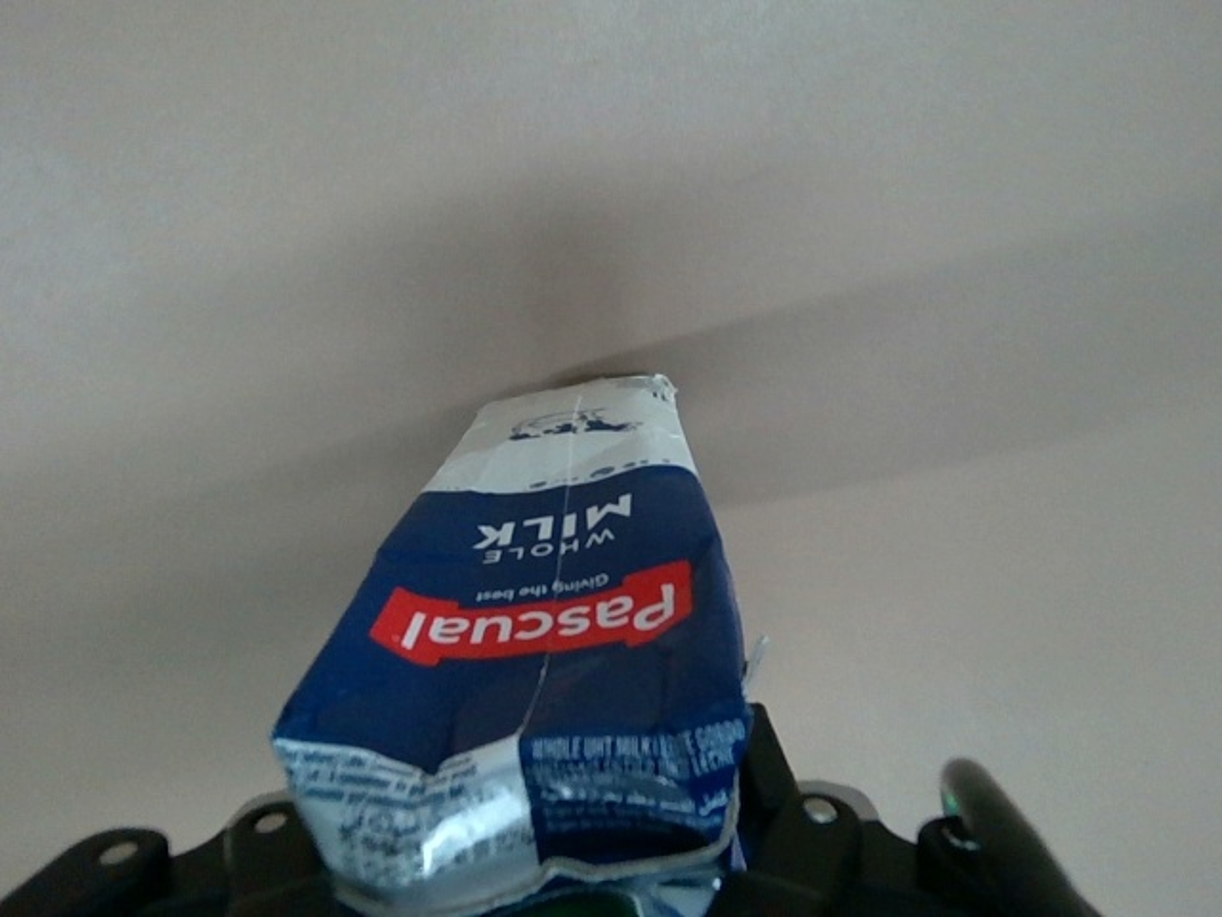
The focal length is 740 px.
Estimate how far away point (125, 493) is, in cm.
33.6
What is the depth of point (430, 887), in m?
0.100
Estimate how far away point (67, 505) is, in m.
0.339
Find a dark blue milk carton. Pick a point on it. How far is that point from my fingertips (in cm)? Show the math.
Where the fingertips would meet: at (567, 730), depth ≈ 16.4 cm
Dark blue milk carton: at (520, 715), depth ≈ 10.5 cm
Forward = object depth - fingertip depth = 10.5 - 16.4 = -5.9 cm
Right of the fingertips ≈ -0.3 cm
Down from the fingertips ≈ -2.4 cm
Straight-line distance = √(forward² + right² + down²) = √((-5.9)² + (-0.3)² + (-2.4)²) = 6.4 cm
